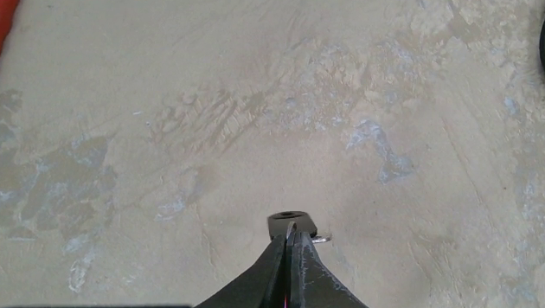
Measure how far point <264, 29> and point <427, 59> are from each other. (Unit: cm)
Approximately 14.1 centimeters.

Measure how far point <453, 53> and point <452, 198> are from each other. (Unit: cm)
Approximately 12.7 centimeters.

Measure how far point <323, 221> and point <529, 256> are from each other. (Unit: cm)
Approximately 15.8 centimeters.

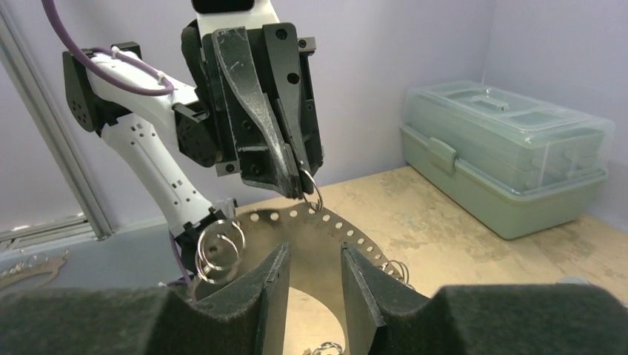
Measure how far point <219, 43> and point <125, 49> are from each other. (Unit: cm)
Approximately 32.8 centimeters.

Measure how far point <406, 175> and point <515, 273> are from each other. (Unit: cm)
Approximately 38.0 centimeters.

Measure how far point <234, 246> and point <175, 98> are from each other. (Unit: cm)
Approximately 25.7 centimeters.

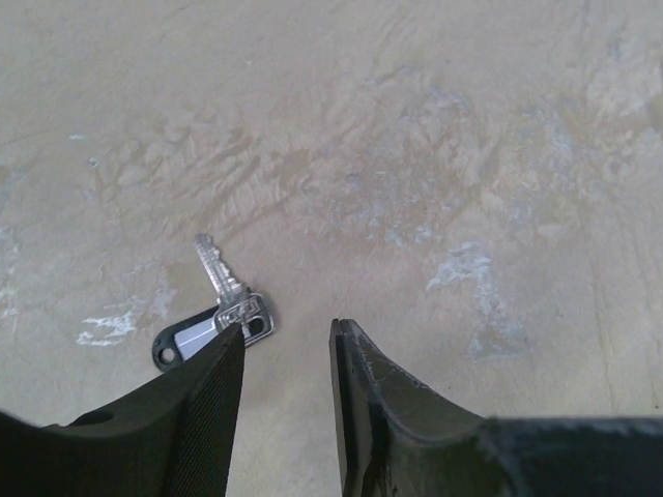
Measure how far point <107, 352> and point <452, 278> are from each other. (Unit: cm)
Approximately 15.6 centimeters.

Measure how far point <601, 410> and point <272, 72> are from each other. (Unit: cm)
Approximately 22.1 centimeters.

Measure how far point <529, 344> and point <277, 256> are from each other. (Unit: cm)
Approximately 12.5 centimeters.

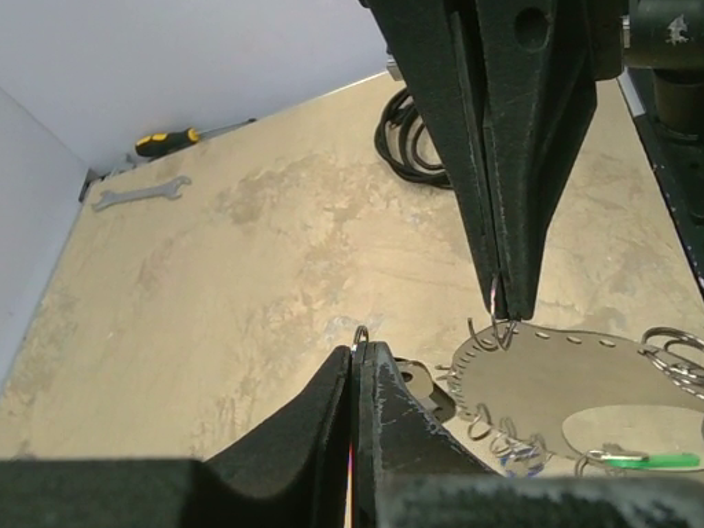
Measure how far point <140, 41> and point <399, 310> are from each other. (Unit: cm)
Approximately 51.7 centimeters.

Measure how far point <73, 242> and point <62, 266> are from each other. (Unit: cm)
Approximately 3.9 centimeters.

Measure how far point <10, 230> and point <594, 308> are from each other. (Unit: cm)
Approximately 72.5 centimeters.

